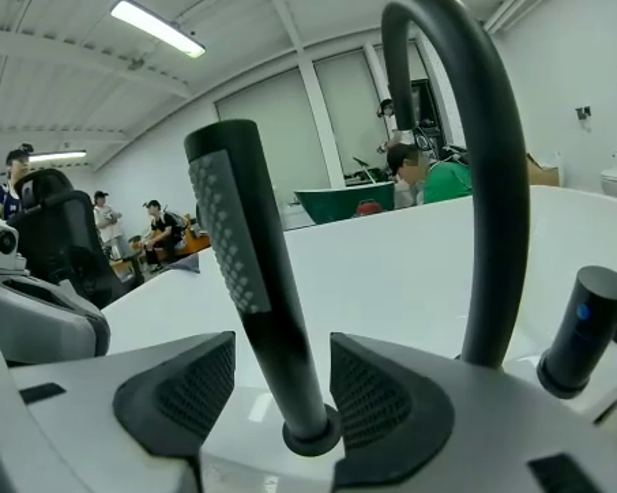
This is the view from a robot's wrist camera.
Input: Looking at this photo, what's the depth of the spot at pixel [414, 172]? Round it. Don't use digits.
Output: four feet
Input: does the spot at pixel [101, 135] sit further than 20 feet away from the lens
Reply YES or NO.
Output: NO
Input: What's the z-distance of the spot at pixel [119, 194] from the camera? Round it. Don't use digits.
Output: twelve feet
Input: need distance the spot at pixel [360, 146] to the spot at pixel [346, 89]
Round it. Don't use digits.
Output: three feet
Input: What's the spatial distance between the spot at pixel [153, 219] and the spot at pixel [192, 128]? Round it. Don't use digits.
Output: six feet
Input: What depth does the camera see the spot at pixel [192, 128] at? Round it. Don't use digits.
Output: ten feet
